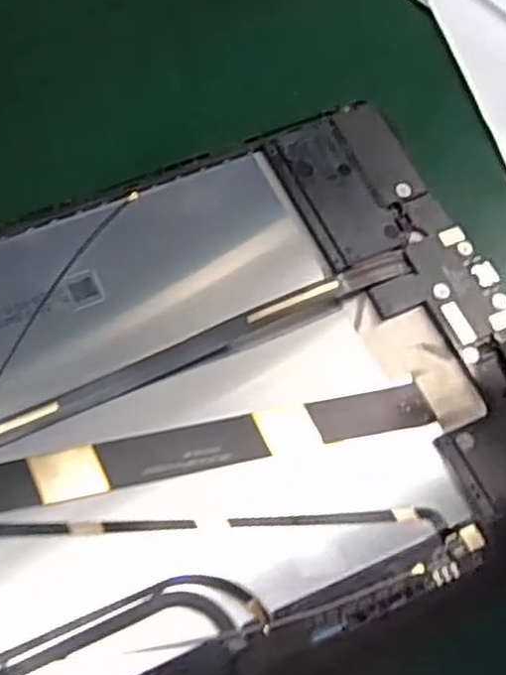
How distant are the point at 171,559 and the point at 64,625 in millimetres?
32

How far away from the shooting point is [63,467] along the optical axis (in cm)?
18.5

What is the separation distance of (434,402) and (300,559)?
62 mm

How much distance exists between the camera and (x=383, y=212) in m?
0.237

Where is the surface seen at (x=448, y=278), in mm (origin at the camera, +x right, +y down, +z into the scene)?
(58, -17, 231)

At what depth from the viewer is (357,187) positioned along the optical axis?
239mm

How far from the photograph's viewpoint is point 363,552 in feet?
0.628

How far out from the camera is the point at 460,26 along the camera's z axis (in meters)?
0.350

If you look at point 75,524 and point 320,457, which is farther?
point 320,457

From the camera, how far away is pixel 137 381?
201 mm

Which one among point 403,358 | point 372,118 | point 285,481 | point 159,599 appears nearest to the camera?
point 159,599

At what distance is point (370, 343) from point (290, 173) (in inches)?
2.45

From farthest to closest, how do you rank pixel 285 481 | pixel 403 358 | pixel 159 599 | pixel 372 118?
pixel 372 118
pixel 403 358
pixel 285 481
pixel 159 599

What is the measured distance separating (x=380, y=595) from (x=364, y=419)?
1.95 inches

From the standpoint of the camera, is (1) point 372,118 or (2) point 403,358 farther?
(1) point 372,118

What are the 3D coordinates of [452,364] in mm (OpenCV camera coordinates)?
(58, 9, 221)

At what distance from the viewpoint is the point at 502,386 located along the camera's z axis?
220mm

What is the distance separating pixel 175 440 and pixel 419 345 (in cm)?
7.9

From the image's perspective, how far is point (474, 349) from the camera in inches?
8.77

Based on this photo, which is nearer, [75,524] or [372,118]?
[75,524]

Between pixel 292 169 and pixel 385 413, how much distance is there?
85mm

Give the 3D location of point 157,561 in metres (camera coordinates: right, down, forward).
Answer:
(-0.025, 0.060, 0.180)

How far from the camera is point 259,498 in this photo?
193 millimetres
